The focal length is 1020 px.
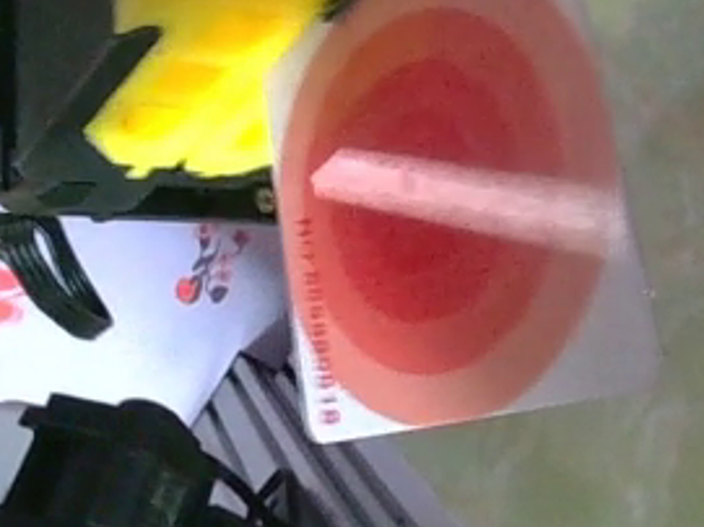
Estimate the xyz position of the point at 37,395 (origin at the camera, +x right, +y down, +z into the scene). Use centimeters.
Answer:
(-23.1, 9.7, 73.7)

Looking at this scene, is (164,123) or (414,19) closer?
(414,19)

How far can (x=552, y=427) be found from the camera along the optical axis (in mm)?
397

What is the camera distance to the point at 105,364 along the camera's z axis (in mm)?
747

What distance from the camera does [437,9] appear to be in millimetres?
112

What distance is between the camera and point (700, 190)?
0.393 m

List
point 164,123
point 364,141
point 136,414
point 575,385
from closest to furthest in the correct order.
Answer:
1. point 575,385
2. point 364,141
3. point 164,123
4. point 136,414

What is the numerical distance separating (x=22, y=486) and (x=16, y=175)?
27.0cm

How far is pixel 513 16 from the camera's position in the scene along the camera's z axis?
4.06 inches

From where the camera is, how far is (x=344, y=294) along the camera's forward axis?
12.5cm

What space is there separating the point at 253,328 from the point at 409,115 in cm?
66.4

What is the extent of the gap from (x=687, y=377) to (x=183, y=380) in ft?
1.592

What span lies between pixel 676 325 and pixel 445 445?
0.130m

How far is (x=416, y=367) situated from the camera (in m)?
0.115

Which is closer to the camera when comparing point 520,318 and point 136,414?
point 520,318

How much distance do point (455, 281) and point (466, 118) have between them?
18mm

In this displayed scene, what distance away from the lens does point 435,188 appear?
113 mm

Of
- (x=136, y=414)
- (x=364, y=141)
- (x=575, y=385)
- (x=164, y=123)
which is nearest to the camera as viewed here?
(x=575, y=385)

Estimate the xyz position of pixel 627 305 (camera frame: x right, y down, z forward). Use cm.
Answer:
(2.5, 0.4, 9.4)

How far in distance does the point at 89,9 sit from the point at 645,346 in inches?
3.09

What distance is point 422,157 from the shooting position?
0.114 meters

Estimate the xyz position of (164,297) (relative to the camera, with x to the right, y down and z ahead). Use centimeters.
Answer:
(-14.0, 2.5, 74.8)

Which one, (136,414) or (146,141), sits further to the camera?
(136,414)
